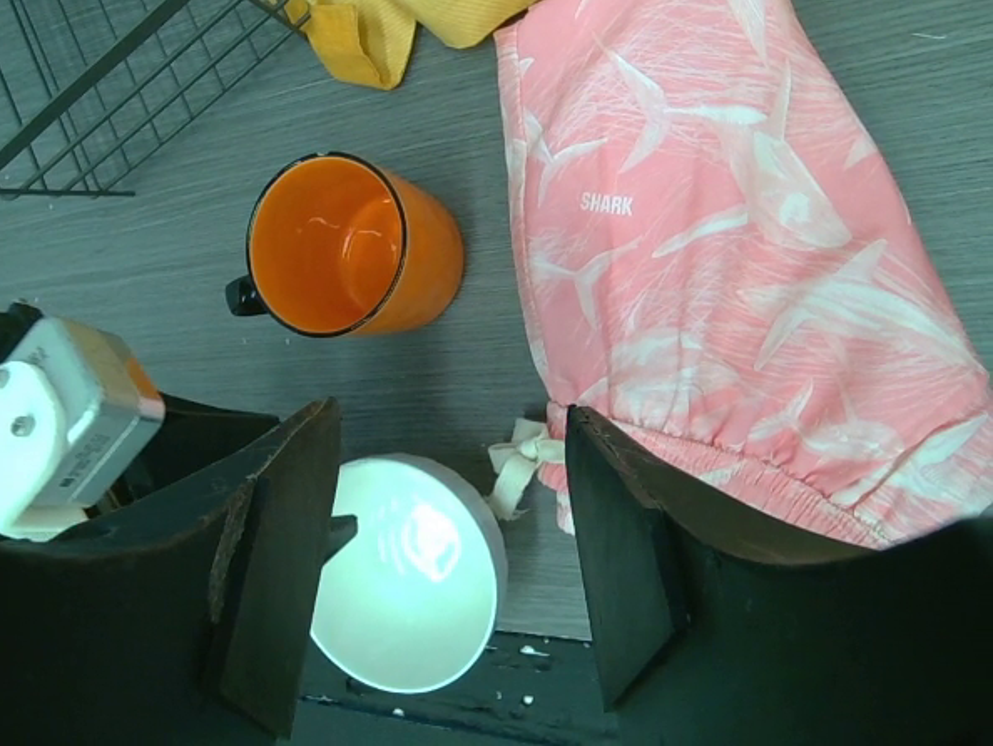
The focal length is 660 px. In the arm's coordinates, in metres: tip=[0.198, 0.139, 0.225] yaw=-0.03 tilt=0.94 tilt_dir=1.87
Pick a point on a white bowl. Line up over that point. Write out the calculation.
White bowl: pixel (412, 594)
Where the gripper would land: (599, 382)
Gap right in the image ≈ -0.094 m
Gap up in the image ≈ -0.110 m
Image right, in the arm's axes = (cos(yaw), sin(yaw)) = (cos(-0.03), sin(-0.03)) = (1.000, -0.030)
Image up, in the arm's axes = (-sin(yaw), cos(yaw)) = (0.030, 1.000)
Move = gap right × image right + gap up × image up = -0.094 × (1.000, -0.030) + (-0.110) × (0.030, 1.000) = (-0.097, -0.107) m
Goal = tip + move = (0.198, 0.139) + (-0.097, -0.107) = (0.101, 0.032) m
Length of the move = √((-0.097)² + (-0.107)²) = 0.144 m
Lined up already (within 0.02 m)? 0.144 ≥ 0.02, so no
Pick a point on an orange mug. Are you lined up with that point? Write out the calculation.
Orange mug: pixel (351, 251)
Where the gripper would land: (599, 382)
Gap right in the image ≈ -0.156 m
Gap up in the image ≈ 0.072 m
Image right, in the arm's axes = (cos(yaw), sin(yaw)) = (cos(-0.03), sin(-0.03)) = (1.000, -0.030)
Image up, in the arm's axes = (-sin(yaw), cos(yaw)) = (0.030, 1.000)
Move = gap right × image right + gap up × image up = -0.156 × (1.000, -0.030) + 0.072 × (0.030, 1.000) = (-0.154, 0.077) m
Goal = tip + move = (0.198, 0.139) + (-0.154, 0.077) = (0.044, 0.216) m
Length of the move = √((-0.154)² + 0.077²) = 0.172 m
Lined up (within 0.02 m)? 0.172 ≥ 0.02, so no
